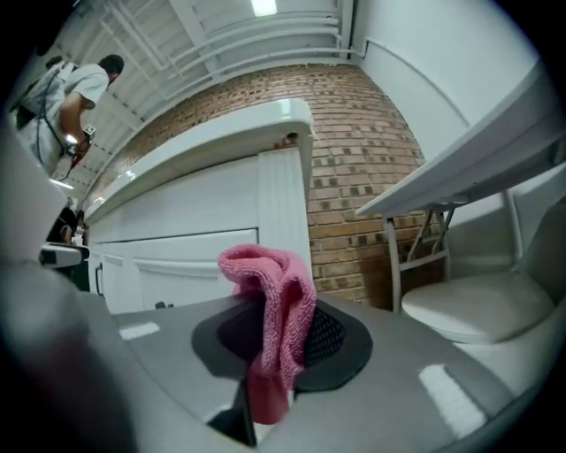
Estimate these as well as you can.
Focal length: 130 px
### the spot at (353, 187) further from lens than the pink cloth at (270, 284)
Yes.

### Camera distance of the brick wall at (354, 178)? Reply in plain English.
In this image, the depth of the brick wall at (354, 178) is roughly 24 inches.

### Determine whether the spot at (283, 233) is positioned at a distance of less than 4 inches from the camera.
No.

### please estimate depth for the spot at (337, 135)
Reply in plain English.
The spot at (337, 135) lies at roughly 27 inches from the camera.

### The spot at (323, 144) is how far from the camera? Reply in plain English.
Looking through the camera, the spot at (323, 144) is about 27 inches away.

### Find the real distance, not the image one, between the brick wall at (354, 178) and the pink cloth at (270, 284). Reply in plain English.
The 3D distance between the brick wall at (354, 178) and the pink cloth at (270, 284) comes to 28 inches.

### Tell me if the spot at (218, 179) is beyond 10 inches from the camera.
No.

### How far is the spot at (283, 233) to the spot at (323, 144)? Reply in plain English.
A string stretched from the spot at (283, 233) to the spot at (323, 144) would measure 30 inches.

